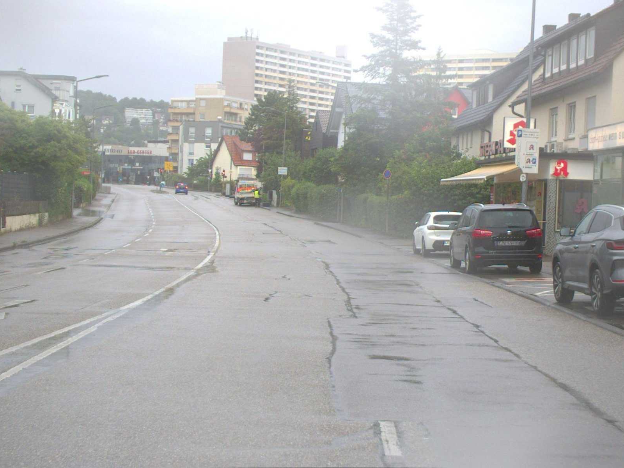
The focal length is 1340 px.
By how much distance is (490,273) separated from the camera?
106 feet

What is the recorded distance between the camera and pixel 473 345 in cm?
1530

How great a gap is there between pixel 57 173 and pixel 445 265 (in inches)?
1444

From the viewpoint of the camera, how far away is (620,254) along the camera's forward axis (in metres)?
19.5

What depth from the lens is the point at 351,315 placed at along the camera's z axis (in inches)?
785

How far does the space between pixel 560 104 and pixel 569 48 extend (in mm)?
2231

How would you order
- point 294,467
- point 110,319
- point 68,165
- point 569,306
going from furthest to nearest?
point 68,165, point 569,306, point 110,319, point 294,467

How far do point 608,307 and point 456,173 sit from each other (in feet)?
132

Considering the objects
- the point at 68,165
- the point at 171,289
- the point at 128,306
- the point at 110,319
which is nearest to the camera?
the point at 110,319

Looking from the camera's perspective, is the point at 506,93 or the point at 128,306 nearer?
the point at 128,306

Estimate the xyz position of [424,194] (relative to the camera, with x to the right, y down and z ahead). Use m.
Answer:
(5.06, -1.79, 60.33)

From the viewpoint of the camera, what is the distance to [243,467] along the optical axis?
26.3 ft

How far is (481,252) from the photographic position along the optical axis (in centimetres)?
3321

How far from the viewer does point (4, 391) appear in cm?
1100

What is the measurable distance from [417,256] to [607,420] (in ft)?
99.6

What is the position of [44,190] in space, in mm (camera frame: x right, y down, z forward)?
(-13525, -2176, 67545)

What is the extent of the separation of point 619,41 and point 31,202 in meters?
25.7

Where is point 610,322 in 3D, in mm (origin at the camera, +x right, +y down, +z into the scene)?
(4292, 1263, 19214)

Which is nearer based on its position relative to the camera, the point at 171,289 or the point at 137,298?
the point at 137,298

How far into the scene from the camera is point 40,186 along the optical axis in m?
66.5

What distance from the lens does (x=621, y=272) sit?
19.6 metres

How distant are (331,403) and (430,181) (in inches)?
1949

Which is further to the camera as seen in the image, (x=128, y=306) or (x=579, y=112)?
(x=579, y=112)
